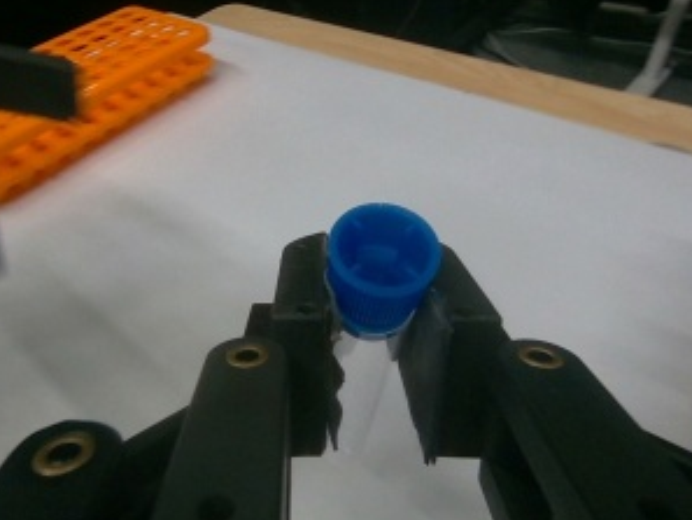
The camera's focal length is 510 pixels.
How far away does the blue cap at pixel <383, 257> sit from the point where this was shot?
8.8 centimetres.
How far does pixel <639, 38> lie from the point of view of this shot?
175.7 centimetres.
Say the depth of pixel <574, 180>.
33.7 centimetres.
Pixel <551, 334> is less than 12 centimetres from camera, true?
Nope.
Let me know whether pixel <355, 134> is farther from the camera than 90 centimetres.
Nope.
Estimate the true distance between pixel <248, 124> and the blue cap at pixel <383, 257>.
35.1 centimetres.
